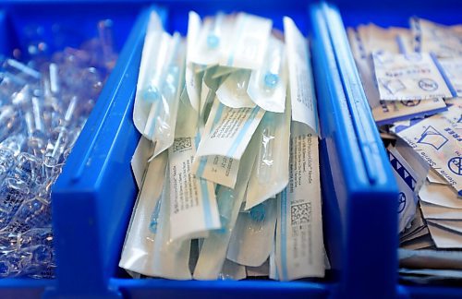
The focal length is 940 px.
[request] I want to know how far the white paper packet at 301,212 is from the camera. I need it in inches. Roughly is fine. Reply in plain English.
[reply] From the lens, the white paper packet at 301,212 is about 17 in away.
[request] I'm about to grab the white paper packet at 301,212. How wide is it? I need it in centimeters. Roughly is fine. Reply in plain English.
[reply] The estimated width of the white paper packet at 301,212 is 2 cm.
